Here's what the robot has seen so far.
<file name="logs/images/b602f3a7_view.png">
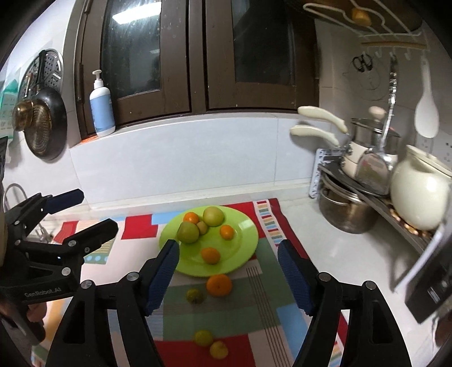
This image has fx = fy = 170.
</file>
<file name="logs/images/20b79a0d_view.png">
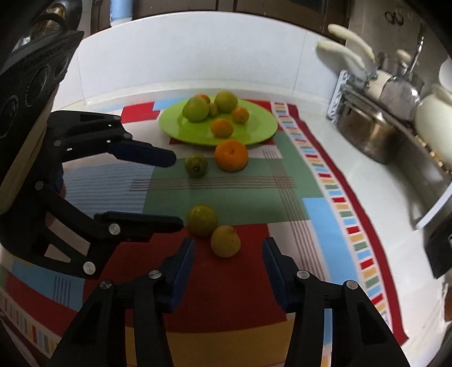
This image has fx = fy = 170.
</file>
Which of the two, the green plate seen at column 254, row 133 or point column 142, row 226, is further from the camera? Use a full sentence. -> Of the green plate seen at column 254, row 133 and point column 142, row 226, the more distant from the viewpoint is the green plate seen at column 254, row 133.
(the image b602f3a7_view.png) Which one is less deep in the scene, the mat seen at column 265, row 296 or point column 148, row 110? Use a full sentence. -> Comparing how far the mat seen at column 265, row 296 and point column 148, row 110 are from the camera, the nearer is the mat seen at column 265, row 296.
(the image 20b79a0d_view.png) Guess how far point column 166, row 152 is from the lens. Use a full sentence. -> Point column 166, row 152 is at a depth of 137 millimetres.
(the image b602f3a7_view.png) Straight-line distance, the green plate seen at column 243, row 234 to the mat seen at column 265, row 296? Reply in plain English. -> Straight-line distance, the green plate seen at column 243, row 234 to the mat seen at column 265, row 296: 156 millimetres.
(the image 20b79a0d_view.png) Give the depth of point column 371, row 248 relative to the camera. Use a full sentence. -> The camera is separated from point column 371, row 248 by 160 millimetres.
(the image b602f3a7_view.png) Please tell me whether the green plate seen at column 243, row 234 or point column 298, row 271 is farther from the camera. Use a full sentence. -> Between the green plate seen at column 243, row 234 and point column 298, row 271, the greater distance from the camera belongs to the green plate seen at column 243, row 234.
